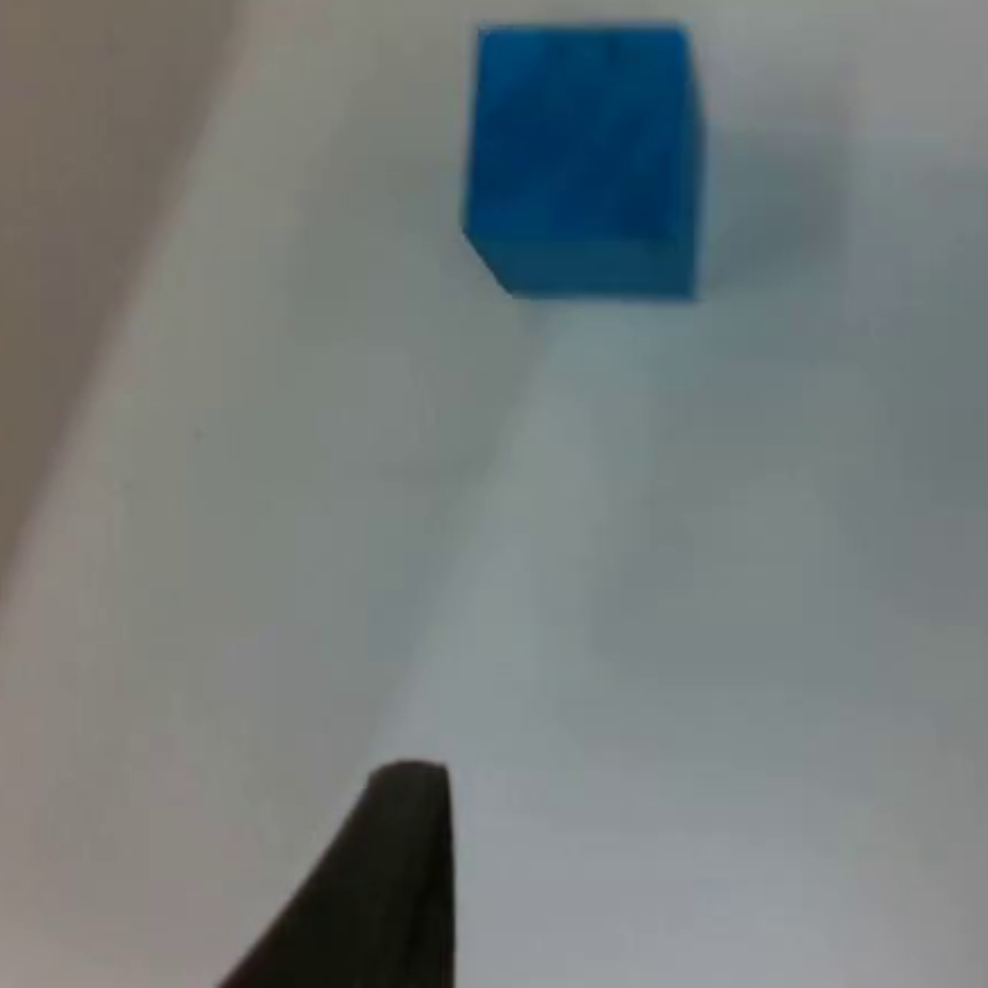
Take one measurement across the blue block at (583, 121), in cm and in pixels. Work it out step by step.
Actual size ≈ 6.1 cm
Opposite edges: (583, 26), (583, 295)
Apparent size = 295 − 26 = 269 px
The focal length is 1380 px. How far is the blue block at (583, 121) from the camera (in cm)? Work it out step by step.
Distance = focal length × actual size / apparent size = 1380 × 6.1 / 269 = 31.3 cm
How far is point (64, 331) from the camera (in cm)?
36.5
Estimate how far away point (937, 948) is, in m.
0.292
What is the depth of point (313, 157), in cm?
35.9
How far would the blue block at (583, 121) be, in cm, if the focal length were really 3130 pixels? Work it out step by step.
Distance = focal length × actual size / apparent size = 3130 × 6.1 / 269 = 71.0 cm
